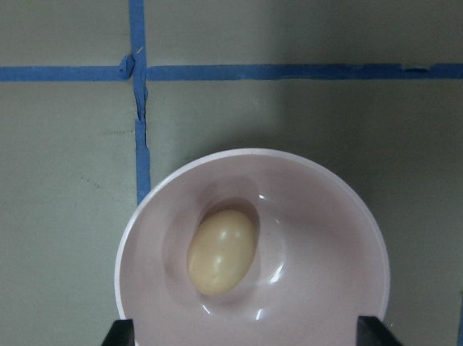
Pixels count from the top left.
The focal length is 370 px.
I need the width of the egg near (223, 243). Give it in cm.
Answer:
4.2 centimeters
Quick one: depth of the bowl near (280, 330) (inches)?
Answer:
10.0 inches
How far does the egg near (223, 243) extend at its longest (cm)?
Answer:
5.9 centimeters
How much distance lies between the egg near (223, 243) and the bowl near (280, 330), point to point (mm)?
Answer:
72 millimeters
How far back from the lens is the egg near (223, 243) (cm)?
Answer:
24.3 centimeters
